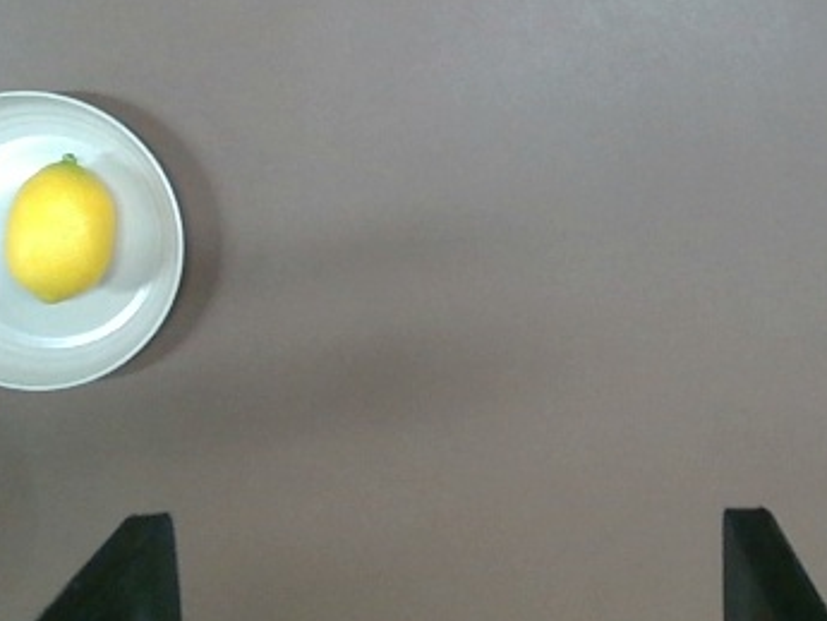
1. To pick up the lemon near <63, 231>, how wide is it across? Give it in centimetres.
Looks like 7.7cm.
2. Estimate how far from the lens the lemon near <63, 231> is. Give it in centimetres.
I'd say 56.4cm.
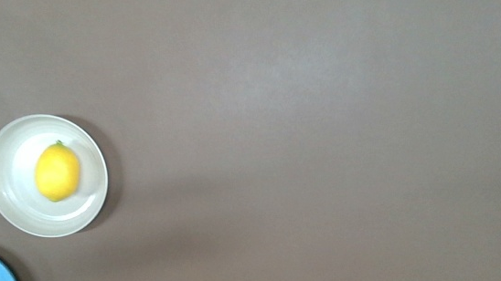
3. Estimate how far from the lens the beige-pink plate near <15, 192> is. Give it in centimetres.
I'd say 58.4cm.
